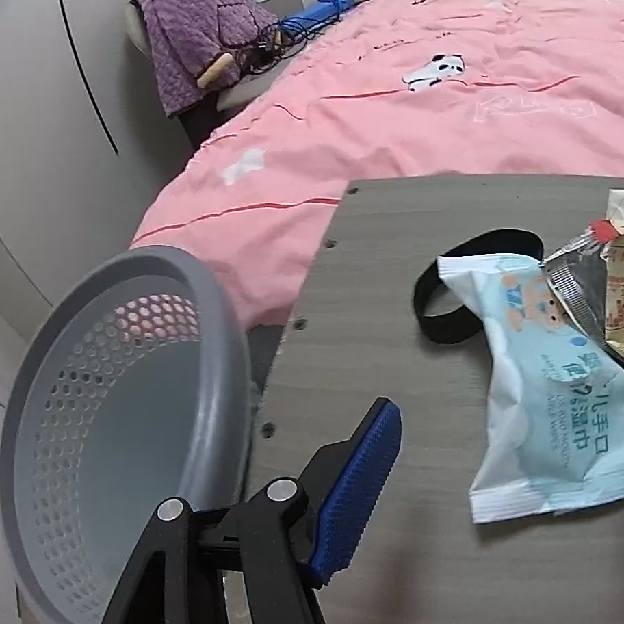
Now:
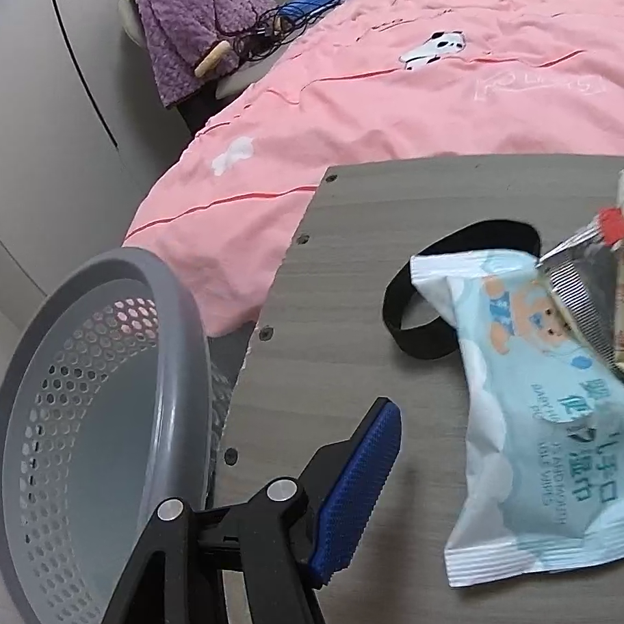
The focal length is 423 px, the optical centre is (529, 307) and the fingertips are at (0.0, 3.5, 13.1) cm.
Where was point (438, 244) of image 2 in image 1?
[458, 248]
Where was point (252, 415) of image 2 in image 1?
[289, 393]
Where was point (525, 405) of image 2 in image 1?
[537, 368]
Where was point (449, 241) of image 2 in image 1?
[468, 245]
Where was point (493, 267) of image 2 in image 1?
[506, 267]
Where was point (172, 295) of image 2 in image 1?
[213, 292]
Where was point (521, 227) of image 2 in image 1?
[526, 235]
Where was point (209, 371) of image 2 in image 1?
[246, 358]
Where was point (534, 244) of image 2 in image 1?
[538, 249]
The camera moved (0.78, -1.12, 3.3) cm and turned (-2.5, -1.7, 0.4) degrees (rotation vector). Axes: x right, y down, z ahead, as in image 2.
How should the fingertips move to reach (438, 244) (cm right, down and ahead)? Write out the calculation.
In image 1: (458, 248)
Lens distortion: small
Corrected for the turn = (458, 248) rotated by (2.5, 1.7, -0.4) degrees = (470, 230)
Parallax in x = 470 - 438 = 32 px
Pixels from centre = 470 - 529 = -59 px
Depth = (focal length * move right - pixels from centre * move ahead) / parallax = (423 * 0.78 - (-59) * 3.3) / 32 = (329.94 - (-194.7)) / 32 = 524.64 / 32 = 16.4 cm
Right of the camera = (x - centre x) * depth / focal length = (438 - 529) * 16.4 / 423 = -3.5 cm
Down from the camera = (y - centre y) * depth / focal length = (244 - 307) * 16.4 / 423 = -2.4 cm
Offset = (right, down, depth) - fingertips = (-3.5, -2.4, 16.4) - (0.0, 3.5, 13.1) = (-3.5, -5.9, 3.3) cm
Between the fingers? no
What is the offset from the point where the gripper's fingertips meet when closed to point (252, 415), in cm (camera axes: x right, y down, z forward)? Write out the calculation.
In image 1: (289, 393)
Lens distortion: too large to triangulate
Depth by eye ≈ 14.3 cm
Right of the camera ≈ -11.5 cm
Down from the camera ≈ 4.5 cm
Offset = (right, down, depth) - fingertips = (-11.5, 4.5, 14.3) - (0.0, 3.5, 13.1) = (-11.5, 1.0, 1.2) cm
Between the fingers? no
